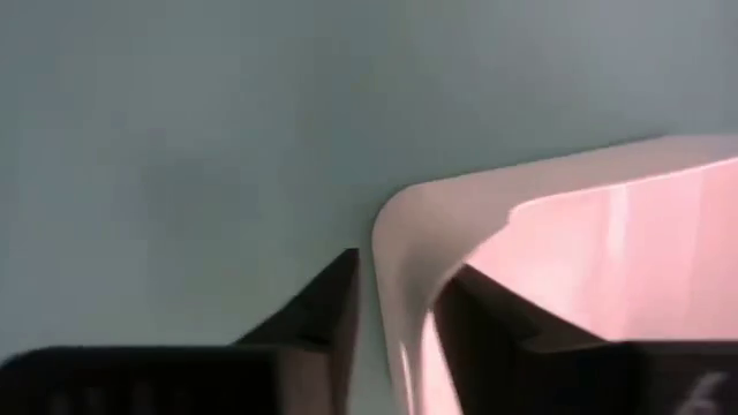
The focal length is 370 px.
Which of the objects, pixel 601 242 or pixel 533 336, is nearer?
pixel 533 336

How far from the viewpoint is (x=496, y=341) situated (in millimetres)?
67

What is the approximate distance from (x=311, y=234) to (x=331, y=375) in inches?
4.15

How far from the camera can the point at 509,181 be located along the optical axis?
0.164 metres

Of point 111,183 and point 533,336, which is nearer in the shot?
point 533,336

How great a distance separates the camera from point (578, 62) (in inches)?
6.75

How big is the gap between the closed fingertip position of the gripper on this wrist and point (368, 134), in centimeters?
6.9

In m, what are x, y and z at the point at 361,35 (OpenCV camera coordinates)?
(-0.002, -0.067, 0.148)

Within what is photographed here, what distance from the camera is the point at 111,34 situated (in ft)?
0.424

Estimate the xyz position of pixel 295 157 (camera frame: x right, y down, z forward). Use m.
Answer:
(-0.029, -0.019, 0.154)

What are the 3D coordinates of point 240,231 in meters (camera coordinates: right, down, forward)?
(-0.053, 0.011, 0.156)

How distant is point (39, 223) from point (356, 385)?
0.506 feet

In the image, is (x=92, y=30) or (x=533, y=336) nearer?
(x=533, y=336)

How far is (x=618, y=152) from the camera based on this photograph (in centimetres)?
17.7

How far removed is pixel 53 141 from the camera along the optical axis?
13.3 centimetres

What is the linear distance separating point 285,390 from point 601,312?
23.2 cm

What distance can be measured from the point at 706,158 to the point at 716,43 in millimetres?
69

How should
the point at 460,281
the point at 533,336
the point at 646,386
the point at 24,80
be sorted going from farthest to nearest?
the point at 24,80, the point at 460,281, the point at 533,336, the point at 646,386

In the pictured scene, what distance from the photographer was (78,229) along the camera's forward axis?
142 millimetres

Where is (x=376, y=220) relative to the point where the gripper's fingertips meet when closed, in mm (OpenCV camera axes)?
(-6, -11, 60)

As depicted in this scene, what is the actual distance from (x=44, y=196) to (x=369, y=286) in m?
0.134

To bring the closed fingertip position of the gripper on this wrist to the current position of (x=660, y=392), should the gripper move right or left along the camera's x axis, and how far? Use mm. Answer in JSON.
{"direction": "right", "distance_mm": 19}

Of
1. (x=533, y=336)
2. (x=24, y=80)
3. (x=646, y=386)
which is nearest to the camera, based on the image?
(x=646, y=386)

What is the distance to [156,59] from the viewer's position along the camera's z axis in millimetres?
134

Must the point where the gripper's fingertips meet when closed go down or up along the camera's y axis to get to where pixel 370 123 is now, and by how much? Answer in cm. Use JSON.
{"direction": "up", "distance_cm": 5.2}

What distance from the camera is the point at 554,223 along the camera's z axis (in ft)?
0.634
